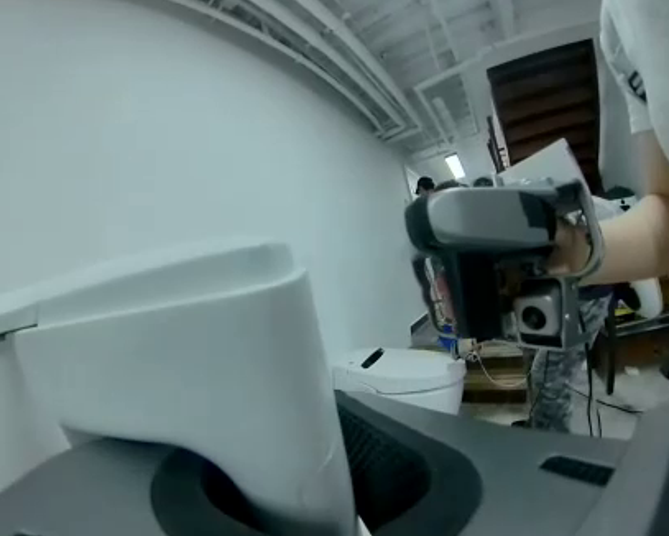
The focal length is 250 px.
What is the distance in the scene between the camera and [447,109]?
2.482 metres

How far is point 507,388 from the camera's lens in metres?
1.318

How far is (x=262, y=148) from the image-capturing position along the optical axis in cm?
122.8

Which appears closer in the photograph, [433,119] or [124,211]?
[124,211]

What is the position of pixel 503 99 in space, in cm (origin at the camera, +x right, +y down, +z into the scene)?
(190.1, -187.8, 221.9)

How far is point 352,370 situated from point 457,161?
3672 mm

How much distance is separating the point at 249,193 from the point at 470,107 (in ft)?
9.195

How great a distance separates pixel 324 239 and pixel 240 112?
0.858m

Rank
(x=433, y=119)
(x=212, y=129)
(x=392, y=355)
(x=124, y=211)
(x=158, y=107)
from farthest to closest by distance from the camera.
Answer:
(x=433, y=119) → (x=392, y=355) → (x=212, y=129) → (x=158, y=107) → (x=124, y=211)

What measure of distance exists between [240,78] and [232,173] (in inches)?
27.58

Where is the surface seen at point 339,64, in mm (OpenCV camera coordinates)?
(64, -1547, 1610)

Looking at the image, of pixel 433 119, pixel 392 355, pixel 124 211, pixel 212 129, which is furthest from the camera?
pixel 433 119

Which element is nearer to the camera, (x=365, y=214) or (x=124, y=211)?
(x=124, y=211)

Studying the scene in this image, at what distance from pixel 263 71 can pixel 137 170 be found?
3.883 feet

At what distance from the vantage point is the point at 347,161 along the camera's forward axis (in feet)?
6.370

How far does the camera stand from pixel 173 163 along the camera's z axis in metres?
0.829

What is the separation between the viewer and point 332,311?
141.8 centimetres

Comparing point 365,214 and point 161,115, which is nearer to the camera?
point 161,115

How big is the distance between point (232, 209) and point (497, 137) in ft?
11.444

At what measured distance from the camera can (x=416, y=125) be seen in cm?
259.1

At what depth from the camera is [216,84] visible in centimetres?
105.3

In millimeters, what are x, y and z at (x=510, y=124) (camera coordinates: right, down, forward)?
(2072, -1691, 2402)

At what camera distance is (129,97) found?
69.4cm
